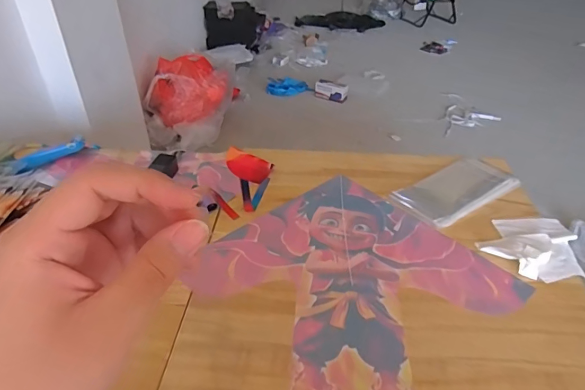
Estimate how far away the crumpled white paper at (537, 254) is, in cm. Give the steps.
Opposite edges: (479, 250), (572, 250)
Actual size ≈ 20.8 cm
Apparent size = 572 - 479 = 93 px
Focal length ≈ 410 px
Depth = focal length × actual size / apparent size = 410 × 20.8 / 93 = 91.7 cm
